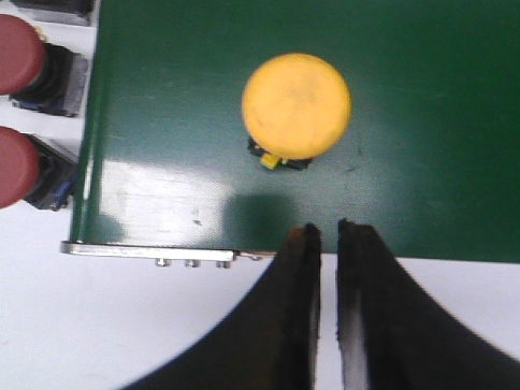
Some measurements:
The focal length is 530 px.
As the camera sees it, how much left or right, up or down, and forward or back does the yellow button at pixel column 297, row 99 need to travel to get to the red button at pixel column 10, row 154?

130 millimetres to the left; 21 millimetres down; 51 millimetres forward

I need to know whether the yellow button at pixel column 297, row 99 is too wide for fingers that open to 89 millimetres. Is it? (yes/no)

no

